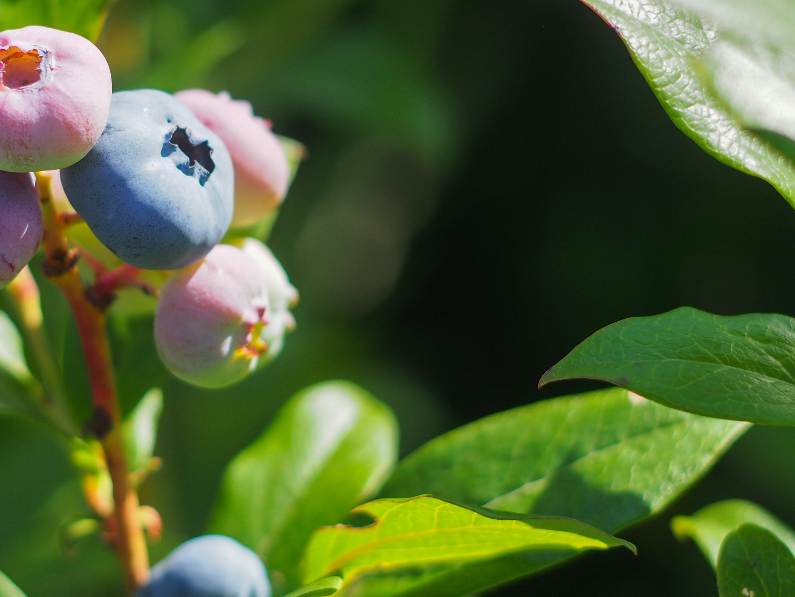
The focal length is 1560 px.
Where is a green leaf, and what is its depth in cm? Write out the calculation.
Pixel: (571, 460)
Edge pixels: (390, 479), (747, 428)
Size in the image = sqrt((747 - 390)^2 + (479 - 428)^2) = 361 px
Actual size: about 3.2 cm
Distance = focal length * actual size / size in the image = 1560 * 3.2 / 361 = 13.8 cm
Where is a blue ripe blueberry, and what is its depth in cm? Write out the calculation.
Pixel: (153, 182)
Edge pixels: (126, 90), (179, 265)
Size in the image = sqrt((179 - 126)^2 + (265 - 90)^2) = 183 px
Actual size: about 1.4 cm
Distance = focal length * actual size / size in the image = 1560 * 1.4 / 183 = 11.9 cm
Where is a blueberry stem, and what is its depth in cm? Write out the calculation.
Pixel: (101, 393)
Edge pixels: (43, 172), (142, 584)
Size in the image = sqrt((142 - 43)^2 + (584 - 172)^2) = 424 px
Actual size: about 3.7 cm
Distance = focal length * actual size / size in the image = 1560 * 3.7 / 424 = 13.6 cm
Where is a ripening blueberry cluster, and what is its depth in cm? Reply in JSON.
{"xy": [112, 186], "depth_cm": 12.2}
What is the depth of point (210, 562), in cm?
13.8
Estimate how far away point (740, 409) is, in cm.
11.9
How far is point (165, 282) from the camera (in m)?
0.133
